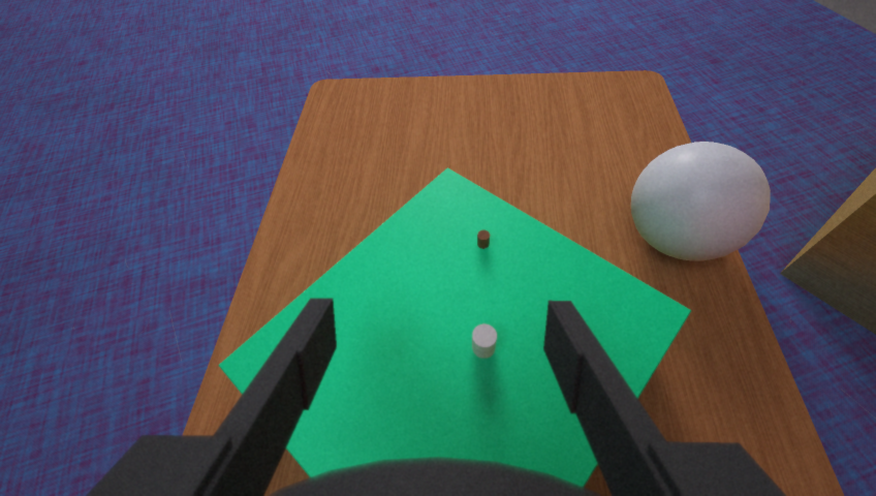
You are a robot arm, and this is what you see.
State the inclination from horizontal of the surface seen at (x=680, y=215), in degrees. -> 63°
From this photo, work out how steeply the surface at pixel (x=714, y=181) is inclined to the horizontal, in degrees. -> 24°
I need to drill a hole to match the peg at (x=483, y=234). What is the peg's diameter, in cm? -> 0.6cm
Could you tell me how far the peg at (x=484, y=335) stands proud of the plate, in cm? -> 1.3cm
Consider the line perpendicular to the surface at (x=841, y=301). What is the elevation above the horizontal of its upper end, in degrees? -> 0°
